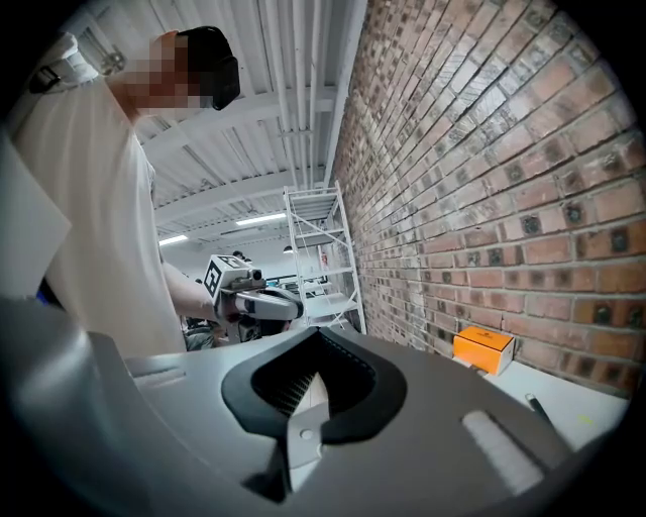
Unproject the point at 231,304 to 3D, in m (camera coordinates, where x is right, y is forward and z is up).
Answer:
(-0.155, 0.228, -0.081)

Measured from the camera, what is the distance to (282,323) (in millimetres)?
230

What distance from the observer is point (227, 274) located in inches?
9.08

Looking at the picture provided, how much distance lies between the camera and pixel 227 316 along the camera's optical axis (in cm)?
22.7

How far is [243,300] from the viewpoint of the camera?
220 mm

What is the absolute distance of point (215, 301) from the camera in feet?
0.729

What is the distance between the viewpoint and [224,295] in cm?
22.4

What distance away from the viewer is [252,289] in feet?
0.837

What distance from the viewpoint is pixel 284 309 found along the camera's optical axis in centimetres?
21.3
